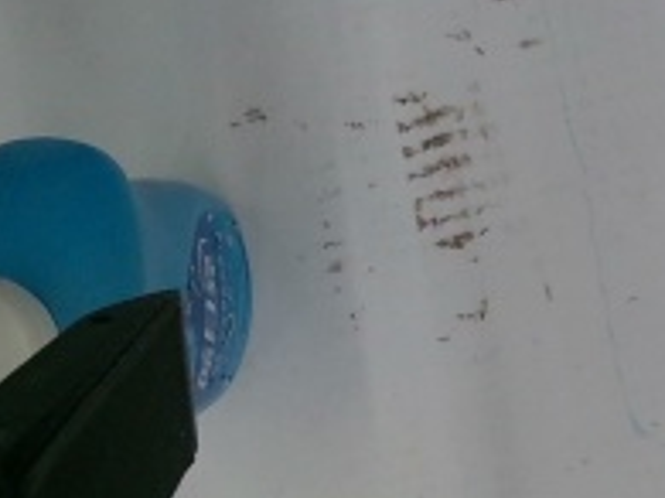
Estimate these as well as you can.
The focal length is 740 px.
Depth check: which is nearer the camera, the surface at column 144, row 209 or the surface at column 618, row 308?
surface at column 144, row 209
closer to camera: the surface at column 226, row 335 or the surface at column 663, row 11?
surface at column 226, row 335
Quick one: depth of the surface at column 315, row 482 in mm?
327
